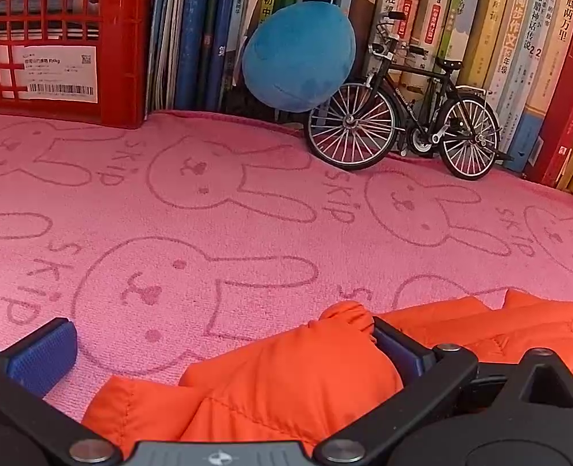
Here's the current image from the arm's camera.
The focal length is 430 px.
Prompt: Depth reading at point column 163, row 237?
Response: 19.6 centimetres

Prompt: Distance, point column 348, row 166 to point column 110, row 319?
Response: 18.3 centimetres

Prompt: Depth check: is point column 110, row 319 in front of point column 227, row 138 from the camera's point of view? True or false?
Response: true

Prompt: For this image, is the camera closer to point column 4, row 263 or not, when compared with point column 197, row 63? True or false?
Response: true

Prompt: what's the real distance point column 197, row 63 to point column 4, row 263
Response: 18.6 centimetres

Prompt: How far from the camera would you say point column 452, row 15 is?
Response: 28.5 centimetres

